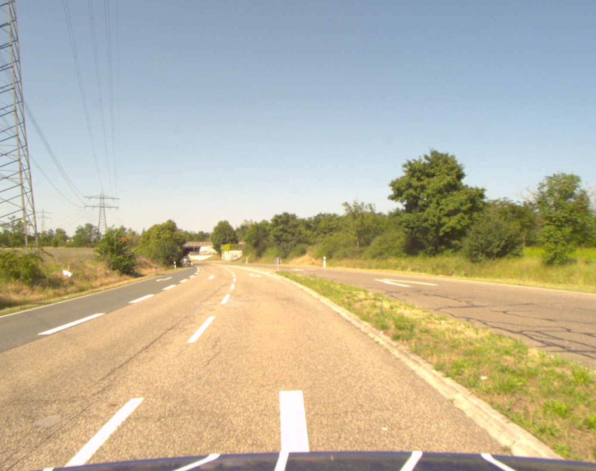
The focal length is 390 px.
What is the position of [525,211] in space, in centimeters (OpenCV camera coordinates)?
(2802, -281, 4976)

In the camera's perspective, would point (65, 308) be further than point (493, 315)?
Yes

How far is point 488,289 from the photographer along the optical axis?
1609 centimetres

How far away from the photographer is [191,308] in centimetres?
1281

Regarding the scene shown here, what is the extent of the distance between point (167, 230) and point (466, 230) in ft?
184

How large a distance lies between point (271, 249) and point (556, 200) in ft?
197

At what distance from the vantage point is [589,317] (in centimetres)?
947

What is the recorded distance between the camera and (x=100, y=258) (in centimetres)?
3469

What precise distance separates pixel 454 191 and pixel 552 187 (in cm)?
899

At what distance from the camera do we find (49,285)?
69.5 ft

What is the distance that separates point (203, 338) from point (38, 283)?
56.4 feet

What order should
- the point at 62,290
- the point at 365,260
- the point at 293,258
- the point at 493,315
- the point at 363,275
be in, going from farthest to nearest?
the point at 293,258 → the point at 365,260 → the point at 363,275 → the point at 62,290 → the point at 493,315

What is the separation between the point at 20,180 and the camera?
41.3m

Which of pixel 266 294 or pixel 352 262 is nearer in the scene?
pixel 266 294

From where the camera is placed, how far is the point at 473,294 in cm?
1431

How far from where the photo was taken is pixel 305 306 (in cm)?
1245

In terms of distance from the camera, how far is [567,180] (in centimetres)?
1895

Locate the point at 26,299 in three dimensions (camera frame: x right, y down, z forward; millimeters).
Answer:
(-12450, 2926, 17453)

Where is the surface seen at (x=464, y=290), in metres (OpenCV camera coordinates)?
(6.73, 2.25, 16.05)

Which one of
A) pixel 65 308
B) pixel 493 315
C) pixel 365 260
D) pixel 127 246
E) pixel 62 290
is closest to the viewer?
pixel 493 315

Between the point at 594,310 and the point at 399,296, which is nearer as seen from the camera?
the point at 594,310

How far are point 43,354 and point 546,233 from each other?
68.5ft

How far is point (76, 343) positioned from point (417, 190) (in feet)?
85.7
